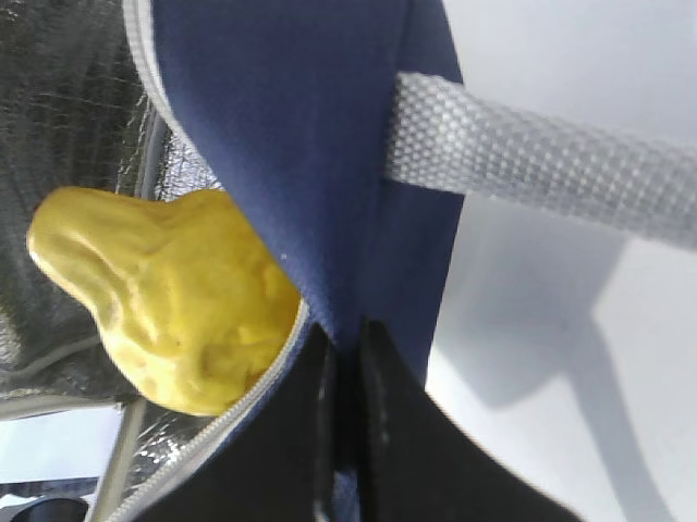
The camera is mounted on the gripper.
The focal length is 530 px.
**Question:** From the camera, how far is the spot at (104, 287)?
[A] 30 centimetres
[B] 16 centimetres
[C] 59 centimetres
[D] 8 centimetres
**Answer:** [B]

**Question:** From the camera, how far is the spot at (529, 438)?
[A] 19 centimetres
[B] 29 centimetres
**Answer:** [A]

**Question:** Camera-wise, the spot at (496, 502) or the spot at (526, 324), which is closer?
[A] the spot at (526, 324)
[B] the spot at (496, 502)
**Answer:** [B]

